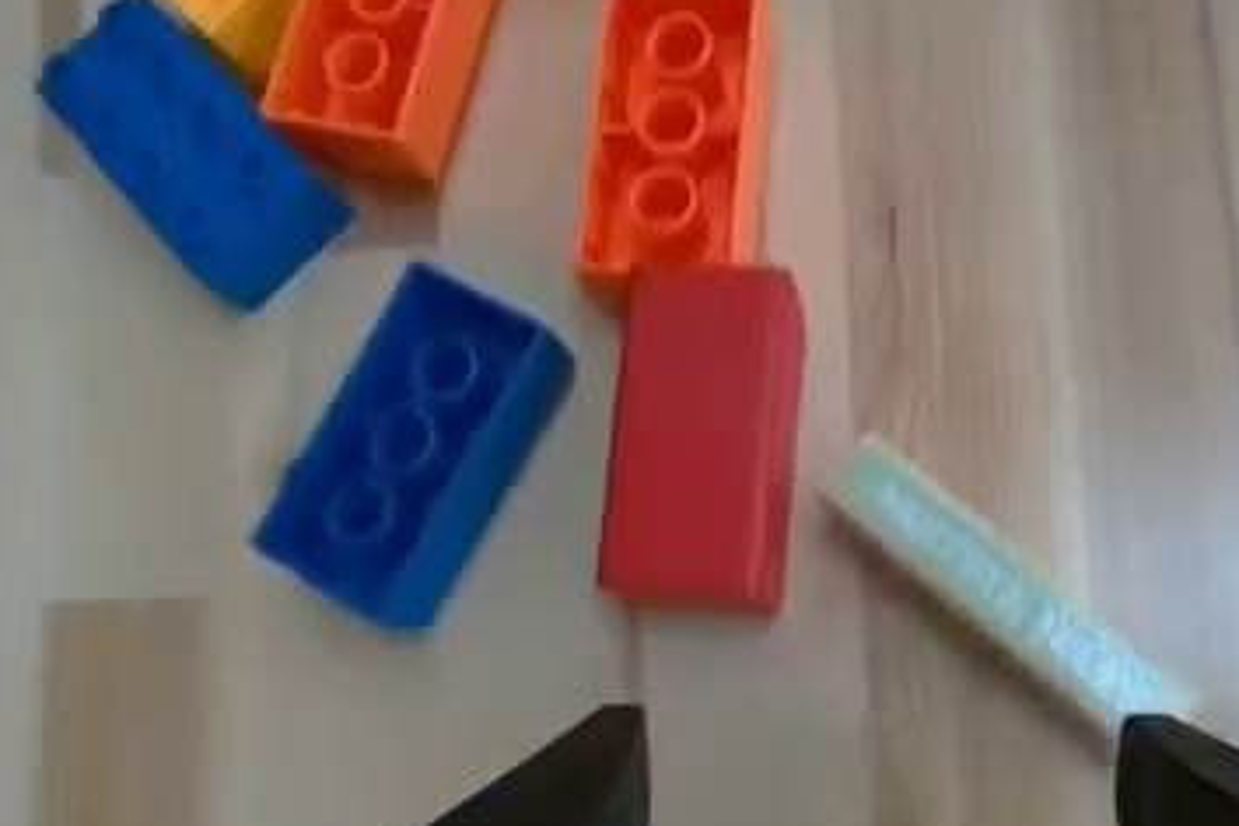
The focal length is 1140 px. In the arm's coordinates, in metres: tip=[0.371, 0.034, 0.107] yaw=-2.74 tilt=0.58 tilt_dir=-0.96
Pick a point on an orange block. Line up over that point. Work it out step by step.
Orange block: at (369, 85)
Spot straight below the gripper: (918, 783)
Error right in the image: about -0.105 m
Error up in the image: about 0.137 m
Image right, in the arm's axes = (cos(yaw), sin(yaw)) = (cos(-2.74), sin(-2.74)) = (-0.920, -0.391)
Image up, in the arm's axes = (-sin(yaw), cos(yaw)) = (0.391, -0.920)
Move = error right * image right + error up * image up = -0.105 * (-0.920, -0.391) + 0.137 * (0.391, -0.920) = (0.150, -0.085) m
Target = tip + move = (0.371, 0.034) + (0.150, -0.085) = (0.521, -0.051) m
Length of the move = sqrt(0.150^2 + (-0.085)^2) = 0.172 m
Lined up already (within 0.02 m)? 0.172 >= 0.02, so no
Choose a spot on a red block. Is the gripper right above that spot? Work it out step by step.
Red block: at (712, 330)
Spot straight below the gripper: (918, 783)
Error right in the image: about -0.034 m
Error up in the image: about 0.079 m
Image right, in the arm's axes = (cos(yaw), sin(yaw)) = (cos(-2.74), sin(-2.74)) = (-0.920, -0.391)
Image up, in the arm's axes = (-sin(yaw), cos(yaw)) = (0.391, -0.920)
Move = error right * image right + error up * image up = -0.034 * (-0.920, -0.391) + 0.079 * (0.391, -0.920) = (0.062, -0.059) m
Target = tip + move = (0.371, 0.034) + (0.062, -0.059) = (0.433, -0.025) m
Length of the move = sqrt(0.062^2 + (-0.059)^2) = 0.086 m
Lined up (within 0.02 m)? 0.086 >= 0.02, so no
